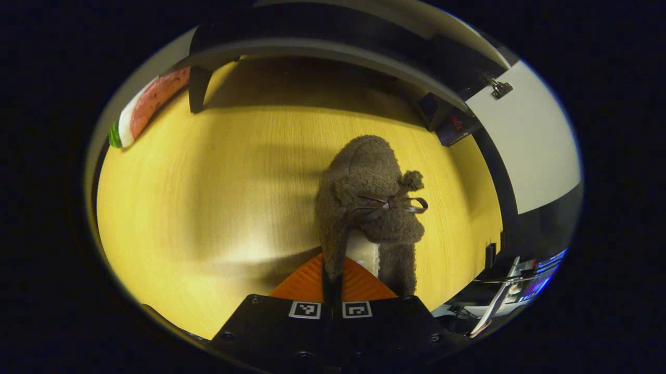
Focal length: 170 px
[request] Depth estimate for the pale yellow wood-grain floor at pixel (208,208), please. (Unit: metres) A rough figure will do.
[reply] 0.15 m
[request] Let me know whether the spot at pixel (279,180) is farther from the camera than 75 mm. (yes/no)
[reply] Yes
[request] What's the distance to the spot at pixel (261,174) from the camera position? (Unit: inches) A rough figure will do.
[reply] 7 in
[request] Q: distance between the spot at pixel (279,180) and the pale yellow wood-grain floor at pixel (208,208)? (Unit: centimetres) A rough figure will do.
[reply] 9 cm
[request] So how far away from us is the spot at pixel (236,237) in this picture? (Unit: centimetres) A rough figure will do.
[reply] 15 cm
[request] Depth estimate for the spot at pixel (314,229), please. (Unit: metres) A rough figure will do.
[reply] 0.18 m
